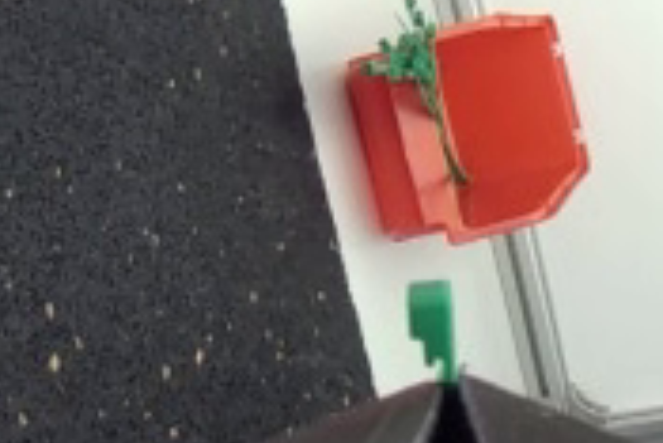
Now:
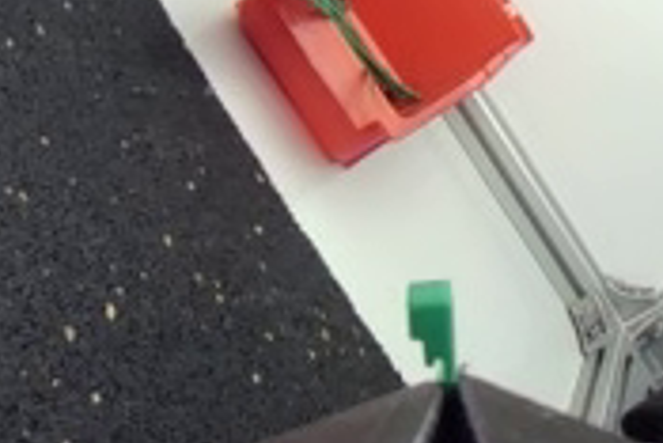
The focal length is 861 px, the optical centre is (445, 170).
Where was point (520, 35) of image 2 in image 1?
[580, 163]
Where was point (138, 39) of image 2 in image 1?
[271, 95]
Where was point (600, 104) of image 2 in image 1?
[621, 234]
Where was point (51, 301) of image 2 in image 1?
[158, 340]
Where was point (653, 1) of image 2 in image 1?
out of view
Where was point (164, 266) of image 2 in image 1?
[246, 321]
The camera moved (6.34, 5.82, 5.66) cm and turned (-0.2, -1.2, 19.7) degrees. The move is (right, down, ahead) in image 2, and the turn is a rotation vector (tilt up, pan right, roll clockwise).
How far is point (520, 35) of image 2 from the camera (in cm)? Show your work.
Same point in image 1: (580, 163)
Lens distortion: small
With the camera's turn undone = (580, 163) rotated by (0.2, 1.2, -19.7) degrees = (587, 112)
Shift in y = 112 - 35 = 77 px
Pixels from centre = 112 - 170 = -58 px
Depth = (focal length * move down - pixels from centre * move ahead) / shift = (861 * 5.82 - (-58) * 5.66) / 77 = (5011.02 - (-328.28)) / 77 = 5339.3 / 77 = 69.3 cm
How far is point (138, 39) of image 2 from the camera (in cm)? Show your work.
Same point in image 1: (271, 95)
Lens distortion: too large to triangulate
Depth by eye ≈ 43.2 cm
